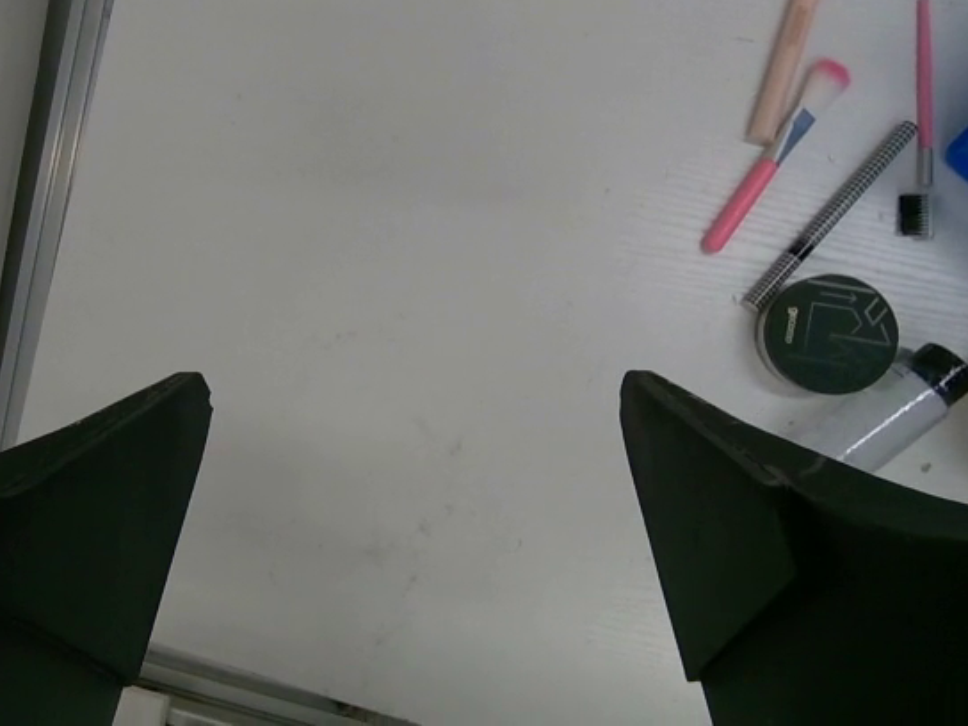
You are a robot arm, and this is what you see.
is the black compact thinner than 20 centimeters across Yes.
Find the real distance, not the image one, between the striped pencil at (831, 210) and the silver-black cylinder at (894, 415). In cm, please. About 11.1 centimeters.
